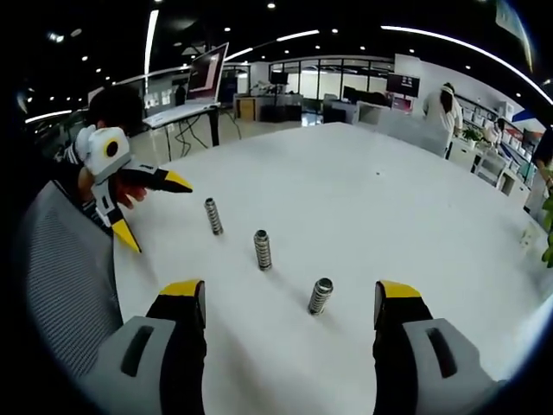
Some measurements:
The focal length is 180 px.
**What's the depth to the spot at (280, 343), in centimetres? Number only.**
13.8

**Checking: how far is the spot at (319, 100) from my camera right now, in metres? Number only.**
4.455

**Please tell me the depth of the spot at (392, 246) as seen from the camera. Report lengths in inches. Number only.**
9.3

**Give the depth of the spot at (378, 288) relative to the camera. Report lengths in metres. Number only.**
0.077

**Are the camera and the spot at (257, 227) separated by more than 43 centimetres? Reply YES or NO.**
NO.

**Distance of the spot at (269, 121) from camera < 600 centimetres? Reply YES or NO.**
YES.

